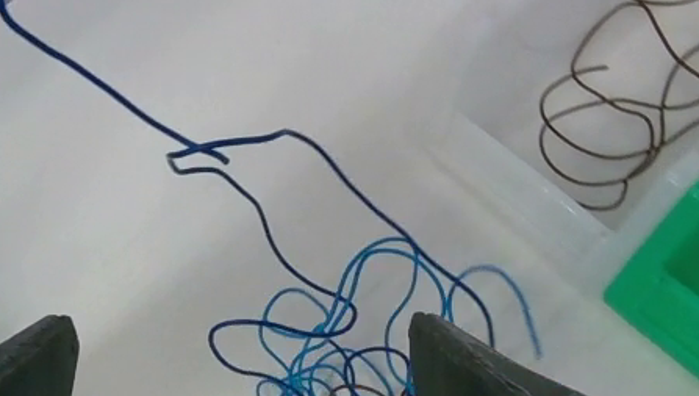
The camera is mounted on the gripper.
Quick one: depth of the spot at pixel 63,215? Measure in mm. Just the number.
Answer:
449
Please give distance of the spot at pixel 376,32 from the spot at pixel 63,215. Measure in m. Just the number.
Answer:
0.24
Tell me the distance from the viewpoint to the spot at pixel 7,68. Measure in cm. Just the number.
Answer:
53
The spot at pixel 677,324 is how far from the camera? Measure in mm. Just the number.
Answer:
298
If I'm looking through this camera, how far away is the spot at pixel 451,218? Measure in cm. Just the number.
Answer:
38
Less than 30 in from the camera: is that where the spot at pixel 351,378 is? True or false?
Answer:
true
